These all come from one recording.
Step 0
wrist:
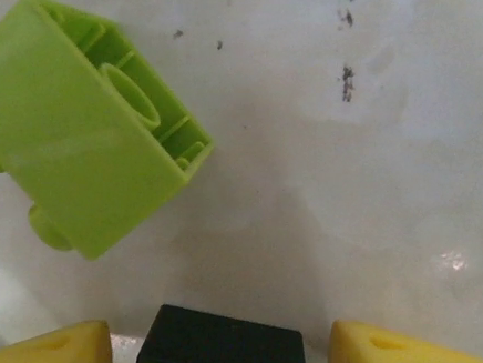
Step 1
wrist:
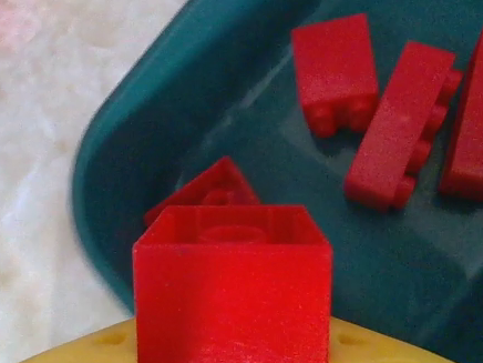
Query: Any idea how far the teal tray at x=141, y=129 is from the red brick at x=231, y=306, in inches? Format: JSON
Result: {"estimate_in": 5.6}
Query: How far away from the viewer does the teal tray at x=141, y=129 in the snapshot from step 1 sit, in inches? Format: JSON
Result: {"estimate_in": 7.5}
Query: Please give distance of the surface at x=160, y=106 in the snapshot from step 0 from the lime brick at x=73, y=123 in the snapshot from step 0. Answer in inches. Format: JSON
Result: {"estimate_in": 1.2}
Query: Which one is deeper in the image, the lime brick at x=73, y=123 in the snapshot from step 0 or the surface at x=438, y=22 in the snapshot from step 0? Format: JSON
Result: {"estimate": "surface at x=438, y=22 in the snapshot from step 0"}
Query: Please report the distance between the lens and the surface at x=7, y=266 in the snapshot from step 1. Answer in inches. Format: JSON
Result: {"estimate_in": 9.7}
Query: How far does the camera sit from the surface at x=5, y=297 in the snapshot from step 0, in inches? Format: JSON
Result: {"estimate_in": 3.8}
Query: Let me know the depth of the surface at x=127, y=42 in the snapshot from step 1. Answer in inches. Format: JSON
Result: {"estimate_in": 10.5}
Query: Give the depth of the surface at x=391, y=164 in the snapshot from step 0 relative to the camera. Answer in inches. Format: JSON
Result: {"estimate_in": 3.4}
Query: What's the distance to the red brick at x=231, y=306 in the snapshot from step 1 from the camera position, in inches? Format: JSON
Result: {"estimate_in": 2.4}
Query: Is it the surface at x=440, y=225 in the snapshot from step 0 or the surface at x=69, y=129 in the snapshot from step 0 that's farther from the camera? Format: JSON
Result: {"estimate": "surface at x=440, y=225 in the snapshot from step 0"}
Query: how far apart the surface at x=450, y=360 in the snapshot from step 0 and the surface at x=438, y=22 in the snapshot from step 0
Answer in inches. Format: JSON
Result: {"estimate_in": 2.3}
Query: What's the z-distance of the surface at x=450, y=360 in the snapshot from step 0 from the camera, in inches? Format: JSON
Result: {"estimate_in": 2.9}
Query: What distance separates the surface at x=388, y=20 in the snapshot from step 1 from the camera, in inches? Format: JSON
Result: {"estimate_in": 8.6}
